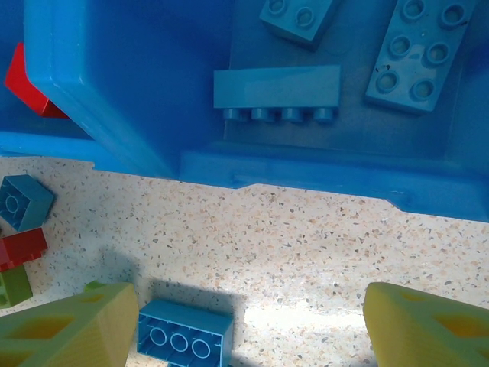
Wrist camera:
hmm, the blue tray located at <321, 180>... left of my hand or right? right
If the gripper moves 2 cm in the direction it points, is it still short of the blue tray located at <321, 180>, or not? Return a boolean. true
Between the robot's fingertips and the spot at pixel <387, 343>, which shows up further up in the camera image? the robot's fingertips
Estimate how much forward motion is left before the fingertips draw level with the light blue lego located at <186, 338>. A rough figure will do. approx. 6 cm
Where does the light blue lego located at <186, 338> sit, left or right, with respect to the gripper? left
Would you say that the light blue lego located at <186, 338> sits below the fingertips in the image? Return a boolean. true
